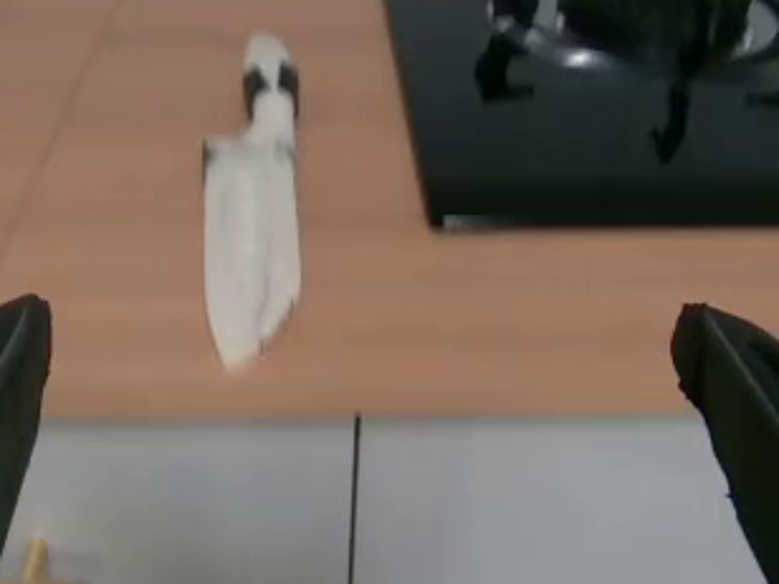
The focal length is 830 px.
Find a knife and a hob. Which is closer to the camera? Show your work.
Knife: at (256, 221), depth ≈ 36.3 cm
Hob: at (691, 44), depth ≈ 49.8 cm
Compare the depths: 36.3 < 49.8
Closer to the camera: knife
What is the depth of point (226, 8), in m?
0.549
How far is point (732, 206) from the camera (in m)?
0.393
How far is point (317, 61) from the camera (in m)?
0.491
